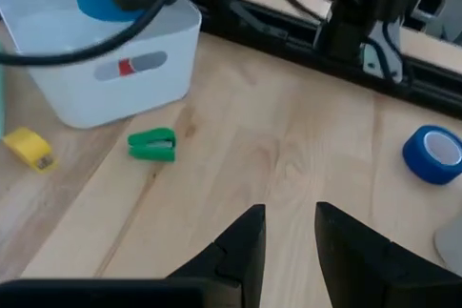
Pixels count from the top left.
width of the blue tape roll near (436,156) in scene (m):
0.06
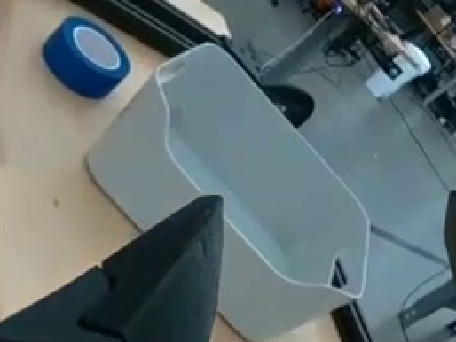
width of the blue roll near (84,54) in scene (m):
0.06
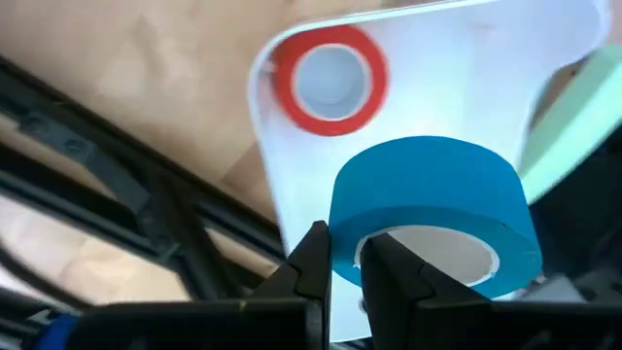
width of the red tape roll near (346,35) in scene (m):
0.07
